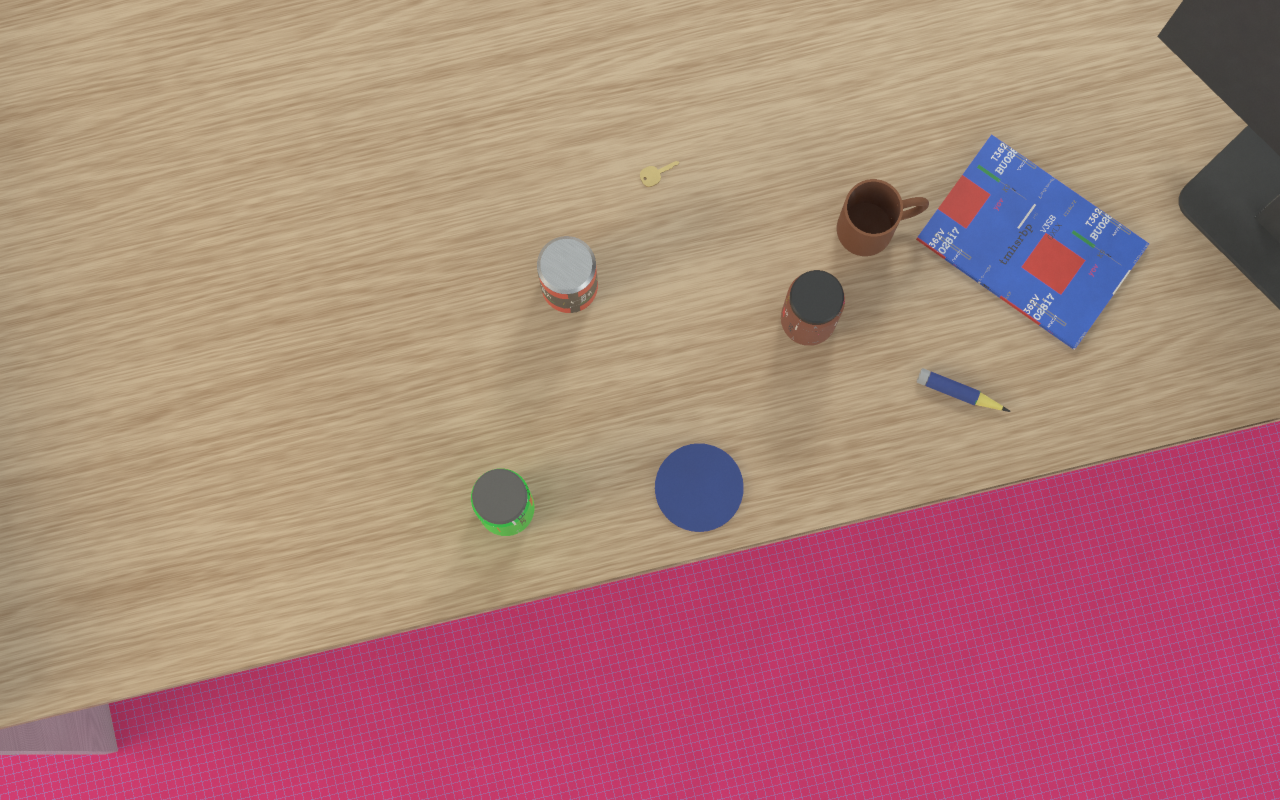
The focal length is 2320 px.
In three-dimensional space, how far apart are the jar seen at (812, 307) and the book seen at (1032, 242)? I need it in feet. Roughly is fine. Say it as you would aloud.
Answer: one foot
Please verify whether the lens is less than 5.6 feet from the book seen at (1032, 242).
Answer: no
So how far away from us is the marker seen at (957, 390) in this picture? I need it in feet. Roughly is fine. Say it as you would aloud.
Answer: nine feet
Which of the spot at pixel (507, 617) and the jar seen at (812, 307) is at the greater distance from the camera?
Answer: the spot at pixel (507, 617)
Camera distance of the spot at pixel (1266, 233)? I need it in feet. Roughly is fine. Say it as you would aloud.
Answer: nine feet
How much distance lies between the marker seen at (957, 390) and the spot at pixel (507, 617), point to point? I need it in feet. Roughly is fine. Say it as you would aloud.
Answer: four feet
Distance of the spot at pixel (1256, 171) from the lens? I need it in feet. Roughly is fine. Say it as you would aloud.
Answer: nine feet
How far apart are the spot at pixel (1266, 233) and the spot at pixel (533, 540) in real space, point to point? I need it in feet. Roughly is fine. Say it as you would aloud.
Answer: three feet
